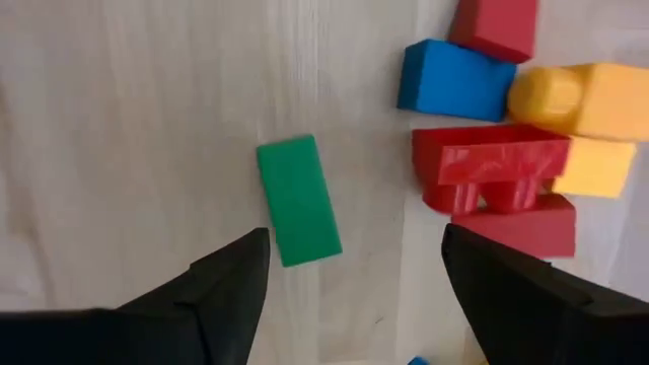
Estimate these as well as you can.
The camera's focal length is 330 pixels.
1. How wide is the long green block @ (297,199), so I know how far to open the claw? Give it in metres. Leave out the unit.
0.028
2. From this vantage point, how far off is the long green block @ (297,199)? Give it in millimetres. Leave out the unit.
152
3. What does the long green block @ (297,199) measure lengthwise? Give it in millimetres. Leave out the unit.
59
